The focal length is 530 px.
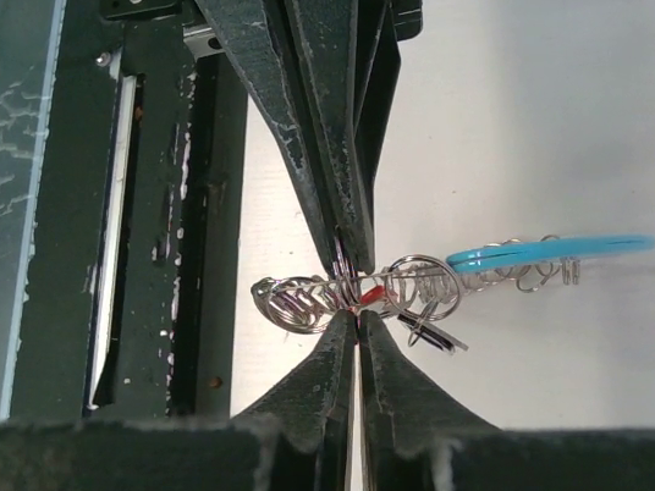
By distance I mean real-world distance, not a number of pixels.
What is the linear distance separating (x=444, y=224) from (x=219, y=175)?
0.519ft

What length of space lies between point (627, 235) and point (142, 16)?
1.191ft

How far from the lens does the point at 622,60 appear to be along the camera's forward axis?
291 mm

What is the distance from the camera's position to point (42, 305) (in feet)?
1.221

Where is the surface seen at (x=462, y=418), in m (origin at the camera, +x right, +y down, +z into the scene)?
(0.020, 0.025, 0.075)

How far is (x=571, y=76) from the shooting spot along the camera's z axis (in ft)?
0.976

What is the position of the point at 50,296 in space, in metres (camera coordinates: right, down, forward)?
(-0.189, 0.035, 0.372)

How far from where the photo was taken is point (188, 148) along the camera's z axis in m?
0.367

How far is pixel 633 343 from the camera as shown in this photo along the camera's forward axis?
0.257 m

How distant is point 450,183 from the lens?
30.5 centimetres

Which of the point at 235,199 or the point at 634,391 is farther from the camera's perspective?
the point at 235,199

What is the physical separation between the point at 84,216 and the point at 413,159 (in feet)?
0.758

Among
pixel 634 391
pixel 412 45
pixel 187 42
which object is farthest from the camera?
pixel 412 45

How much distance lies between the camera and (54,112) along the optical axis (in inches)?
16.01

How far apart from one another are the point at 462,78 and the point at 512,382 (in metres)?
0.181

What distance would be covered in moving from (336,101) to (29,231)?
0.339 meters

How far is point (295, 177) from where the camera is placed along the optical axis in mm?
138

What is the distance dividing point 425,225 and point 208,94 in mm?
185

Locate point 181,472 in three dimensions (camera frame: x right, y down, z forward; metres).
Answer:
(-0.009, 0.014, 0.032)

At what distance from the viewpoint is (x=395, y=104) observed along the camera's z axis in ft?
1.074

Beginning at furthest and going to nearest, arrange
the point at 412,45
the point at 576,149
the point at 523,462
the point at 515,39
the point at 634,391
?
the point at 412,45
the point at 515,39
the point at 576,149
the point at 634,391
the point at 523,462

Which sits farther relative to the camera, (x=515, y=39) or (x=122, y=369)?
(x=122, y=369)

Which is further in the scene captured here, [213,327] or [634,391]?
[213,327]
